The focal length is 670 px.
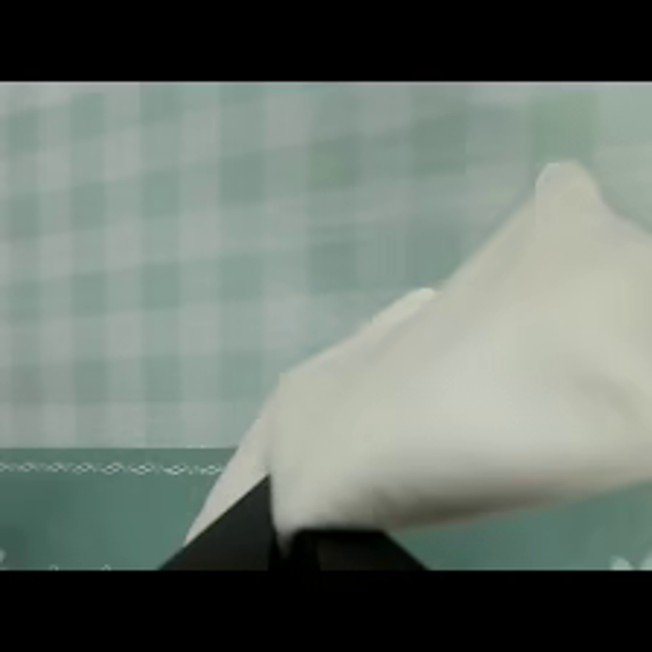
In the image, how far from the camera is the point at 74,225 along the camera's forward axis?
608 millimetres

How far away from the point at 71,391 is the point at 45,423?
45 millimetres

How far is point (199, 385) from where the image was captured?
0.572m

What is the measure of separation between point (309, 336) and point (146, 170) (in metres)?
0.208

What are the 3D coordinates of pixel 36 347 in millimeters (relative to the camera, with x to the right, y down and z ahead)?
(-236, -14, 638)

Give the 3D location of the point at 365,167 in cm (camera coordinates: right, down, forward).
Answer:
(6.2, -14.6, 50.0)

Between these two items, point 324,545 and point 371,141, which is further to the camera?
point 371,141

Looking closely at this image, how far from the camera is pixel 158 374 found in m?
0.589

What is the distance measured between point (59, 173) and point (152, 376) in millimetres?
208

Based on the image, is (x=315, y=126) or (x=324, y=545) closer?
(x=324, y=545)

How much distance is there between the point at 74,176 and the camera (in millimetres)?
608

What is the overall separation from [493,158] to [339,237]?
12.3 cm

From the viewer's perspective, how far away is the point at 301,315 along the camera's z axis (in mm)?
531

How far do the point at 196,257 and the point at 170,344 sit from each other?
7.9 centimetres

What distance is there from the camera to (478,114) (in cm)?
46.1

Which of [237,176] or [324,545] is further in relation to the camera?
[237,176]

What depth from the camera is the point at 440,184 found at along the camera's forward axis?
478 mm

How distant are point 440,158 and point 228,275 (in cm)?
19.1

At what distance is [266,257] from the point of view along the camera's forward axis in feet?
1.774

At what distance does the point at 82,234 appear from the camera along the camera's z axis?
1.988 feet

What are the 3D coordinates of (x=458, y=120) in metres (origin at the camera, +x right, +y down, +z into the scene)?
(0.123, -0.169, 0.468)
